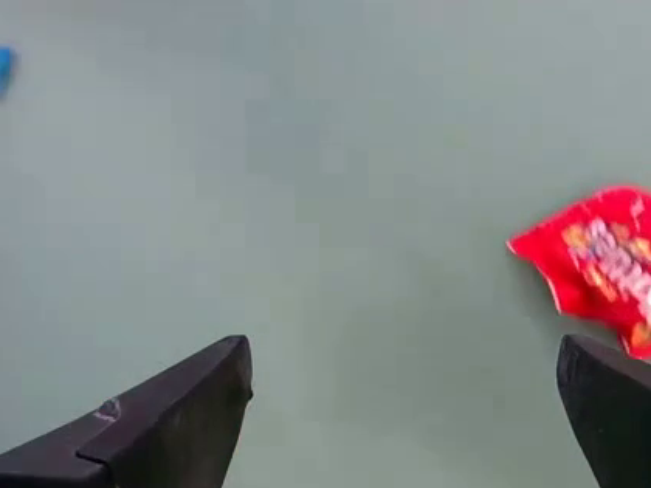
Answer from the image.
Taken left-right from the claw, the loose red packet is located 104mm right.
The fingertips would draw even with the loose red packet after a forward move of 111mm.
